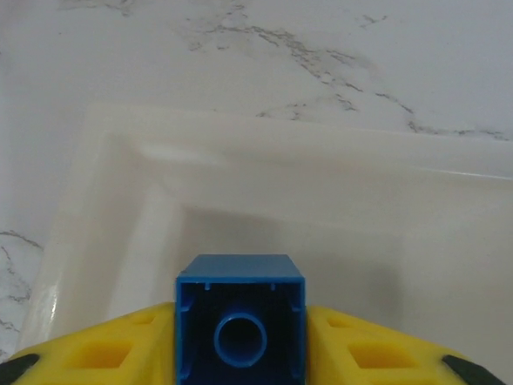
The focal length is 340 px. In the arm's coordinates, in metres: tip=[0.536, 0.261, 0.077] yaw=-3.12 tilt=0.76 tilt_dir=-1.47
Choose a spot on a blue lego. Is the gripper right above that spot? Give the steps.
Blue lego: at (240, 304)
Spot straight below the gripper: (241, 322)
Error right in the picture ≈ 0.001 m
Error up in the picture ≈ 0.004 m
Picture right, in the arm's axes = (cos(yaw), sin(yaw)) = (cos(-3.12), sin(-3.12)) = (-1.000, -0.022)
Picture up, in the arm's axes = (-sin(yaw), cos(yaw)) = (0.022, -1.000)
Move = error right * picture right + error up * picture up = 0.001 * (-1.000, -0.022) + 0.004 * (0.022, -1.000) = (-0.001, -0.004) m
Goal = tip + move = (0.536, 0.261) + (-0.001, -0.004) = (0.535, 0.257) m
Distance to move = sqrt((-0.001)^2 + (-0.004)^2) = 0.004 m
Lined up (within 0.02 m)? 0.004 < 0.02, so yes
